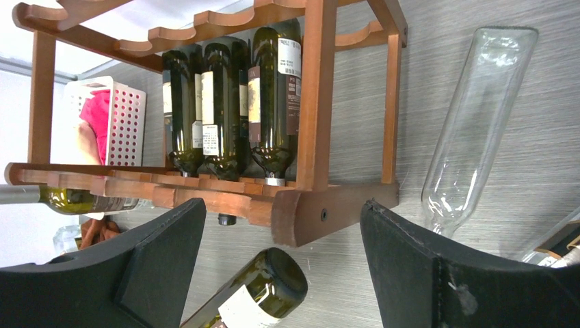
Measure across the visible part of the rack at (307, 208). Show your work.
True span ~ 47.1 cm
Edge pixels: (30, 123), (397, 123)
Apparent span = 397 - 30 = 367 px
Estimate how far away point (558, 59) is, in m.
0.302
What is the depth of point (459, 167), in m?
0.337
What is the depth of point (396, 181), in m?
0.382
